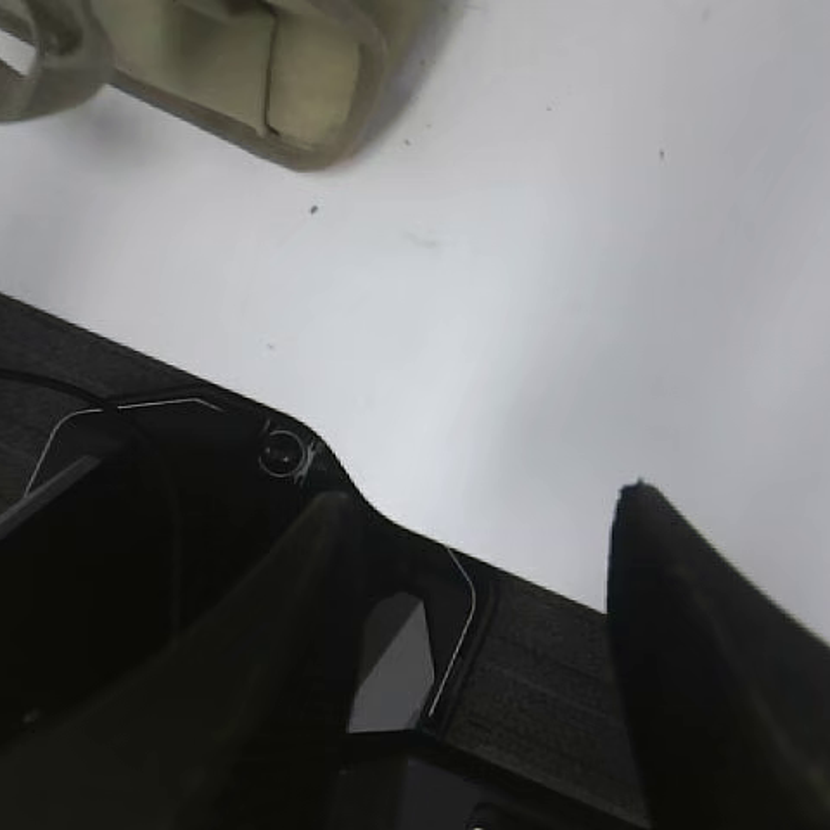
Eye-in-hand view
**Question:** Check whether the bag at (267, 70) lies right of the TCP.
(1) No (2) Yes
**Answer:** 1

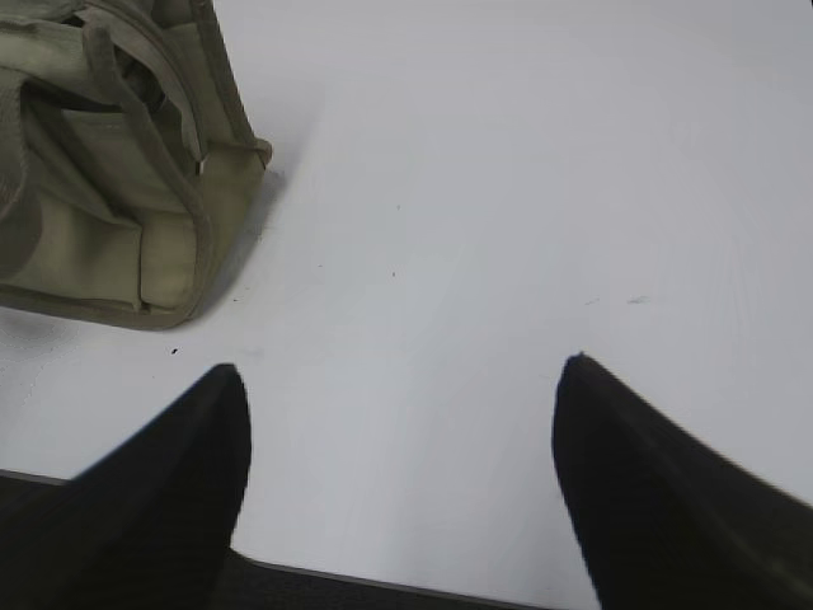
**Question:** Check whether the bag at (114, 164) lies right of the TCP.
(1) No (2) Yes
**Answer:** 1

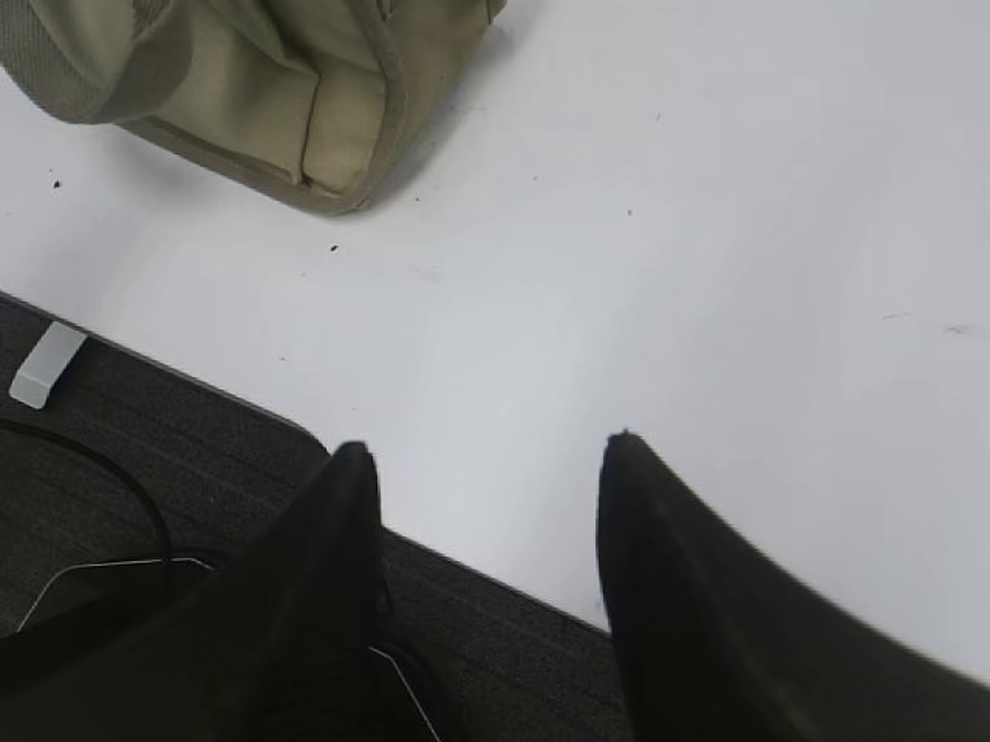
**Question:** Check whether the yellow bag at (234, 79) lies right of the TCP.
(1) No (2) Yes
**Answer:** 1

